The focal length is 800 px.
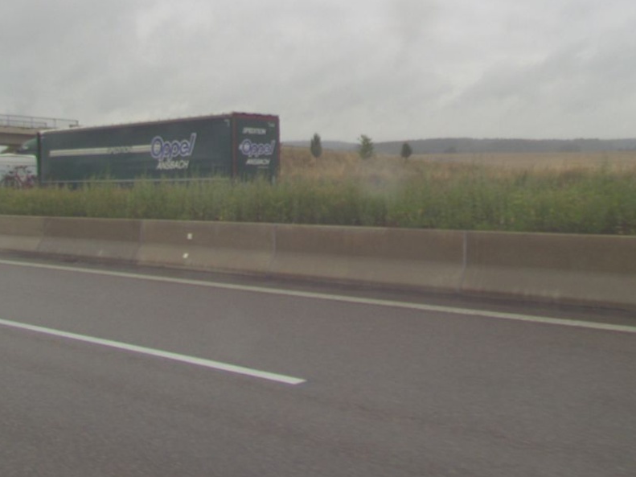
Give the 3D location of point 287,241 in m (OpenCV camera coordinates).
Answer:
(-0.49, 0.04, 12.88)

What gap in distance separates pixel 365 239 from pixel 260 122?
705 inches

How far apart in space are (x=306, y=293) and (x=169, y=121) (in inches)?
892

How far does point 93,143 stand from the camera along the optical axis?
1406 inches

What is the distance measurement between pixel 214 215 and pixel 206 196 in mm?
394

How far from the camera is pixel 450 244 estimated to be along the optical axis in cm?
1095

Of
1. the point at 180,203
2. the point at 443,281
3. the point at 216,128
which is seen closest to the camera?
the point at 443,281

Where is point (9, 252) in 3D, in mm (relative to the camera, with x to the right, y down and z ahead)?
(-7037, 291, 18239)

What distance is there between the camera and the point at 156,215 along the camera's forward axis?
50.5 feet

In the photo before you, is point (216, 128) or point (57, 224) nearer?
point (57, 224)

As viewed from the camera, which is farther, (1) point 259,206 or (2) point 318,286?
(1) point 259,206

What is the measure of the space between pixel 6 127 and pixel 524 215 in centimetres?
7268

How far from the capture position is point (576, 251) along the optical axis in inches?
386

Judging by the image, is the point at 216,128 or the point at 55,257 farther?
the point at 216,128

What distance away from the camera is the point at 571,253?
986 cm

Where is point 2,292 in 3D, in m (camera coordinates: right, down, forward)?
(-4.43, 0.73, 11.29)

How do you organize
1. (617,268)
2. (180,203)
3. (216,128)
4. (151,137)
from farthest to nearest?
(151,137) → (216,128) → (180,203) → (617,268)

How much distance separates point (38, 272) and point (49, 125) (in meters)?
69.1

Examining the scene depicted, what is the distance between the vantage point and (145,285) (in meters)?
12.1

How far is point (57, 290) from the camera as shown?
11.3 metres

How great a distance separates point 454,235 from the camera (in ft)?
35.7

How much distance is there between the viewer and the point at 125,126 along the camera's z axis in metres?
34.1

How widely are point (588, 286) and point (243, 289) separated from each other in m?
4.54
